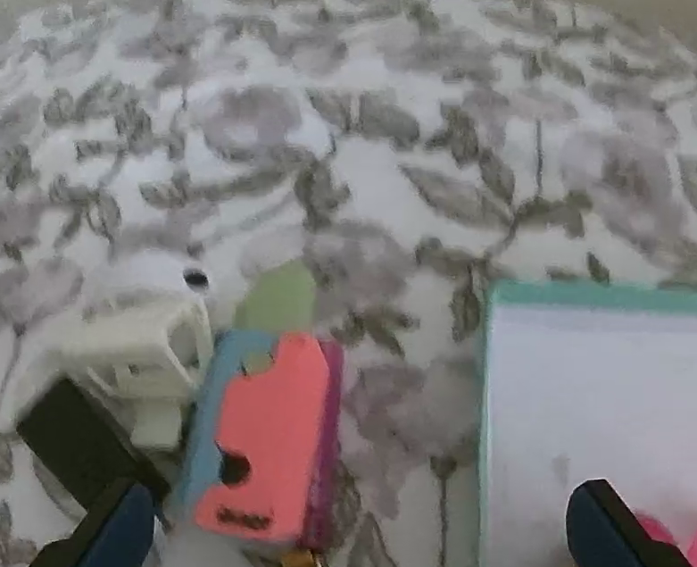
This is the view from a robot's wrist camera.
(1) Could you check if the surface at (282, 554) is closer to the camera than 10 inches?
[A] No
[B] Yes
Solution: [B]
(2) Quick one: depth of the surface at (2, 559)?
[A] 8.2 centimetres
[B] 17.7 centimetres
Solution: [B]
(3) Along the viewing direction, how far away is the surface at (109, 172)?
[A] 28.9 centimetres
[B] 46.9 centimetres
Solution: [A]
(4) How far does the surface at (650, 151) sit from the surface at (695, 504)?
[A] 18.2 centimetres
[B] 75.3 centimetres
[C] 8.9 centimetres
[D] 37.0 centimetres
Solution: [A]
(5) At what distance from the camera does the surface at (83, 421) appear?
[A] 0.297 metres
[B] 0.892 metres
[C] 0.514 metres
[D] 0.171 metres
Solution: [D]
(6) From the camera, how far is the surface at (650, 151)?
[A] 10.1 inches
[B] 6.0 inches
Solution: [A]
